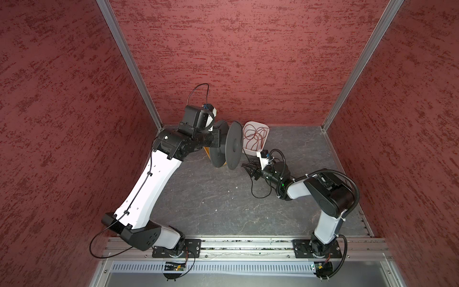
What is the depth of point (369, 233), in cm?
83.7
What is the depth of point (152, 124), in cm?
119.6
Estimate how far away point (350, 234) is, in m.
0.81
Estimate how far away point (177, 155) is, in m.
0.43
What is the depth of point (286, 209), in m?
0.87
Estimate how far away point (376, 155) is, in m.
0.82
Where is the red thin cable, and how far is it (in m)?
(258, 133), 1.178 m
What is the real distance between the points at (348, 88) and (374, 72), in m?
0.17
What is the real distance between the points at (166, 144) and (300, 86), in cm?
87.8
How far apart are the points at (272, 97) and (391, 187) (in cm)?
72.8
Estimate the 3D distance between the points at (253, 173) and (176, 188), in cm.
44.0
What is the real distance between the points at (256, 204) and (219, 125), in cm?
47.6
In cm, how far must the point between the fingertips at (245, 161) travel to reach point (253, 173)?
9.0
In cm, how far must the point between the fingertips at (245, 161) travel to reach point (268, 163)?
13.1
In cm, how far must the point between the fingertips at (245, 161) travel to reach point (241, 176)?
14.6
